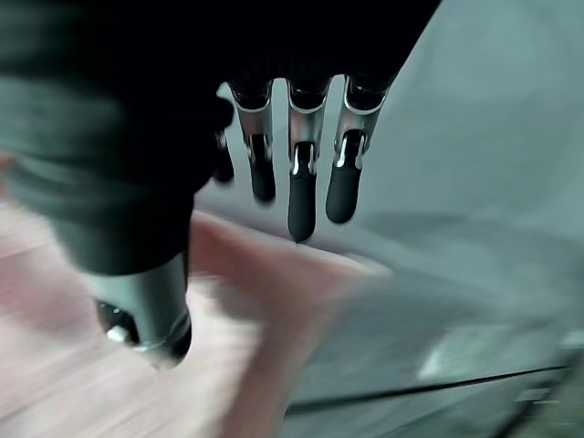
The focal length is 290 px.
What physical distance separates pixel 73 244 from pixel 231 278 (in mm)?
122

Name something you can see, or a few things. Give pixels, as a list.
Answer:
- towel [245,301]

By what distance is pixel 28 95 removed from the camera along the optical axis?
0.042 metres

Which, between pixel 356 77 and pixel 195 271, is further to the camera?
pixel 195 271

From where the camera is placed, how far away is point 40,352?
18.3 cm

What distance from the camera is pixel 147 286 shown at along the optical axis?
0.073 metres

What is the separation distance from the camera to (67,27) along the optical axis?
38mm

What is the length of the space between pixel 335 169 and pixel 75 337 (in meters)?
0.191

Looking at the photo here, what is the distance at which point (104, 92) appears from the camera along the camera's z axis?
4.4 centimetres

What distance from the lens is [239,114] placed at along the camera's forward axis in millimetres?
126

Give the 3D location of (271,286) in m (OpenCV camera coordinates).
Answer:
(-0.004, 0.038, 0.197)

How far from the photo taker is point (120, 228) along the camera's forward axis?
6.0cm

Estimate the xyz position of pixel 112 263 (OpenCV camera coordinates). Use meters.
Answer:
(-0.037, 0.007, 0.065)

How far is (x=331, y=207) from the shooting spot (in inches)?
5.95

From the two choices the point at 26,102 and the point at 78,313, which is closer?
the point at 26,102

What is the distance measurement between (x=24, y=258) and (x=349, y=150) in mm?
182

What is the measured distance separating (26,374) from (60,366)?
0.021m

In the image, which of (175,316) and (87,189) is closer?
(87,189)
